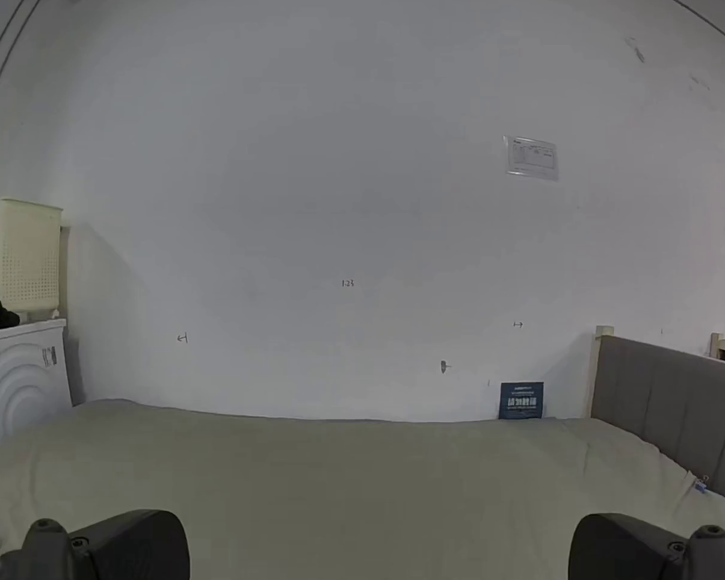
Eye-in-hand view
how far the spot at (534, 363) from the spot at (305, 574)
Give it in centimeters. about 104.8 cm
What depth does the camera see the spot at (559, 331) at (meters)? about 1.121 m
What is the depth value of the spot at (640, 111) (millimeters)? about 1107 mm
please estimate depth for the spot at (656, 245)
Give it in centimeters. about 110.4 cm
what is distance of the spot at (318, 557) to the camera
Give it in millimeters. about 423 mm
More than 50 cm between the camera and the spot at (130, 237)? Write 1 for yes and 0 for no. 1
